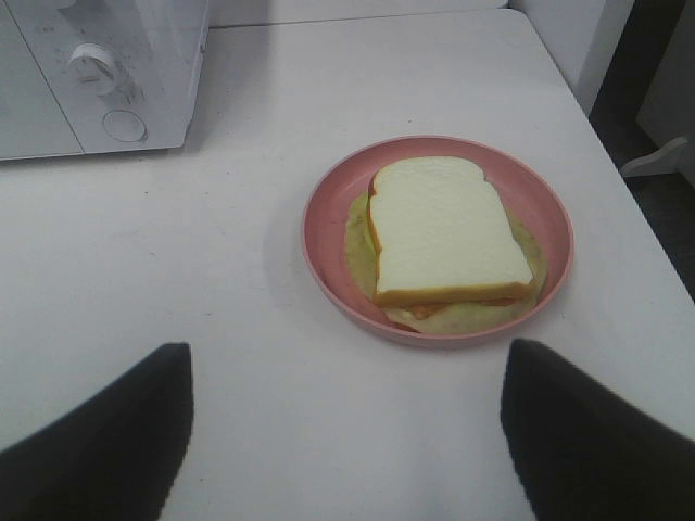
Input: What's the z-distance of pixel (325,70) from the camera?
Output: ~24.5 in
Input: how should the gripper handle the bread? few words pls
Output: gently, without squashing it
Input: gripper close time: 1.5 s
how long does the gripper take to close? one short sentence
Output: The gripper takes 1.5 s to close.
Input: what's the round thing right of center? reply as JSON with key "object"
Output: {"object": "plate"}
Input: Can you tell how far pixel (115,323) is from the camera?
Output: ~16.3 in
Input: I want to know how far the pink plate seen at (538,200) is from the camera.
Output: ~17.8 in
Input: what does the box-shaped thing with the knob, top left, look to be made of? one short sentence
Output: It looks like it's made of metal or painted plastic.
